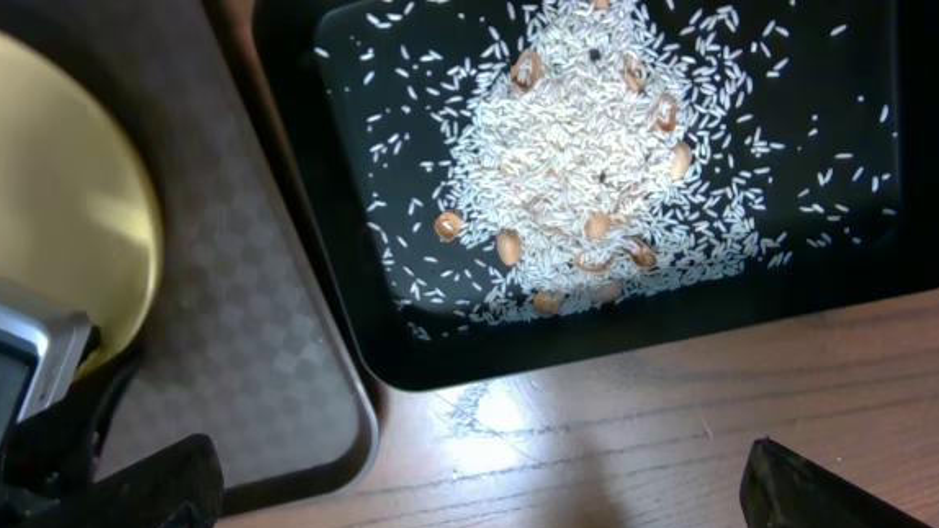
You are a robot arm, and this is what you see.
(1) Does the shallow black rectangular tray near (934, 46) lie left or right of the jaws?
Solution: I'm going with right.
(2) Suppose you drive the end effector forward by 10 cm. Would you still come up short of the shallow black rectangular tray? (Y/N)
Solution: Y
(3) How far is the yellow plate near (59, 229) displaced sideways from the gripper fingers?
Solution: Probably 22 cm left.
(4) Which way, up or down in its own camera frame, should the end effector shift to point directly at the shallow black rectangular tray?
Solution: The gripper should go up.
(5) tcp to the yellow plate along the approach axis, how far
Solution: Approx. 20 cm.
